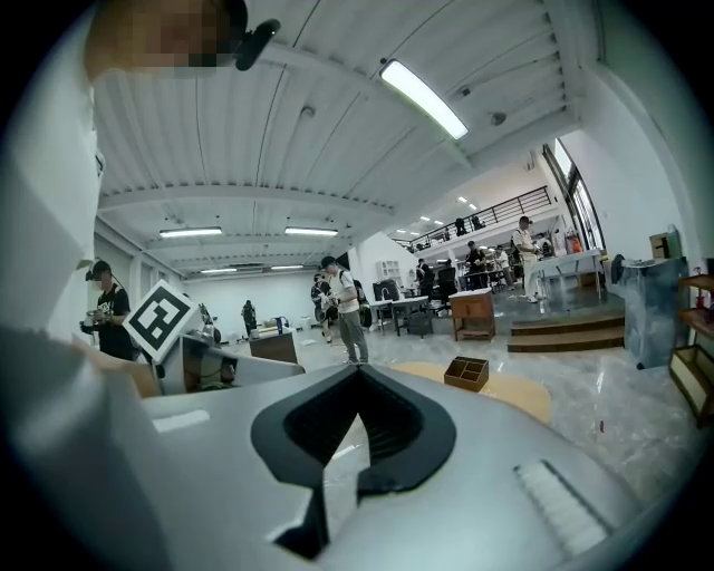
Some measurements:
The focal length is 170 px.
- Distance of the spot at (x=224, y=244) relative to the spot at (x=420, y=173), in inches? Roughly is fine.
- 173 inches
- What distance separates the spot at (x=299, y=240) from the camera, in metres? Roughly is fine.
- 4.07 metres
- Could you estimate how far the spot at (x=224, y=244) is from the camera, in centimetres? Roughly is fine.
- 332 centimetres
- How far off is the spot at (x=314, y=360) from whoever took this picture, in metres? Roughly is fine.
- 2.79 metres
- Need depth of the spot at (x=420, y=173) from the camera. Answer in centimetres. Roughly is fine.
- 239 centimetres
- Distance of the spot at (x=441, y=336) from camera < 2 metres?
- No
